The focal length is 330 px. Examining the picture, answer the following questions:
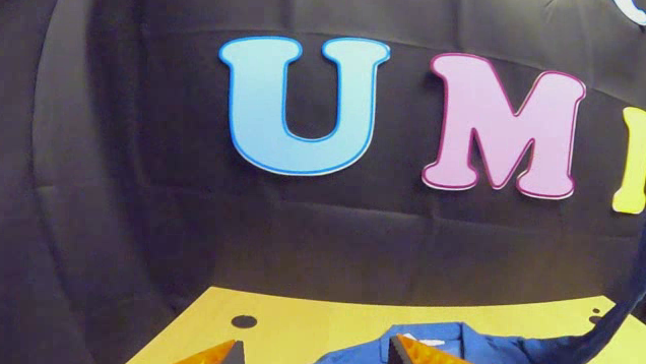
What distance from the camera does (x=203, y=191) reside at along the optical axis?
67.2 centimetres

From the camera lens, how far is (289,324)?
0.615m

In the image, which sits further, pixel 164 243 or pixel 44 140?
pixel 164 243

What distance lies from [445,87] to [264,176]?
16.43 inches

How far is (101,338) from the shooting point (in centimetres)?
56.9

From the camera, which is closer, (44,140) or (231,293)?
(44,140)

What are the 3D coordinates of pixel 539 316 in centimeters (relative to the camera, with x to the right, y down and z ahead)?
(57.3, 38.2, 64.0)

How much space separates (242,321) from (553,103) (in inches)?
33.83

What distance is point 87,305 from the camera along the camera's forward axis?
55.5 cm

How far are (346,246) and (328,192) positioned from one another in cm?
14.2

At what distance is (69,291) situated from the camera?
1.694 feet

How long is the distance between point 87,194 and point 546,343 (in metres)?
1.049

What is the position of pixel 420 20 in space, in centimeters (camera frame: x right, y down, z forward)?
(19.5, -37.0, 56.0)

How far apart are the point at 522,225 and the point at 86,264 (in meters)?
1.001

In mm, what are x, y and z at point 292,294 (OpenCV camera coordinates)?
(-73, 302, 727)

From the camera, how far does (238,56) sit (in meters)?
0.595

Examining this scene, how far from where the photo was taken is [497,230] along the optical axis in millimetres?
651

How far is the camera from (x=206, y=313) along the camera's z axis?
0.616m

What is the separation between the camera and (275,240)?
69.2 centimetres

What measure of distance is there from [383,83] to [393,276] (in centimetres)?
47.0
